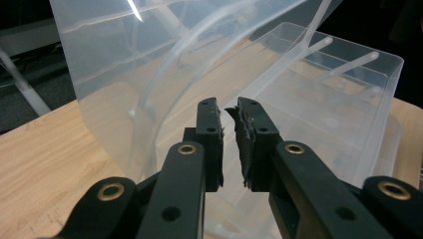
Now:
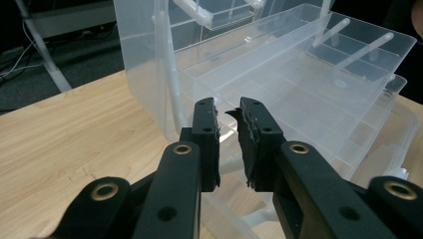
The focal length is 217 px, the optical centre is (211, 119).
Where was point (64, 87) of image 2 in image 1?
[39, 106]
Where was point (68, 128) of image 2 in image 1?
[30, 167]
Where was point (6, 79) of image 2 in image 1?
out of view
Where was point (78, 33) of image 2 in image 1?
[49, 47]
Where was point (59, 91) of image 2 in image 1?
[34, 110]
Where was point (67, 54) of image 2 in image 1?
[40, 70]
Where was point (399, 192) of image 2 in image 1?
on the gripper
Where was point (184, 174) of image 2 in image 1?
on the gripper
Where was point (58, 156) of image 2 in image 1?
[17, 203]
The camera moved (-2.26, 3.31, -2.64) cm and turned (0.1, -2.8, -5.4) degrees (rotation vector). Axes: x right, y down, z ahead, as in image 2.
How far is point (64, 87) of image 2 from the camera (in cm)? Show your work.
In image 1: (39, 106)
Lens distortion: small
Without the rotation = (39, 106) rotated by (-0.1, 2.8, 5.4) degrees = (58, 92)
Parallax in x = 58 - 64 = -6 px, too small to triangulate
Estimated depth: about 137.7 cm
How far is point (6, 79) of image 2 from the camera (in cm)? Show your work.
In image 1: out of view, so can't triangulate
Estimated depth: about 142.8 cm
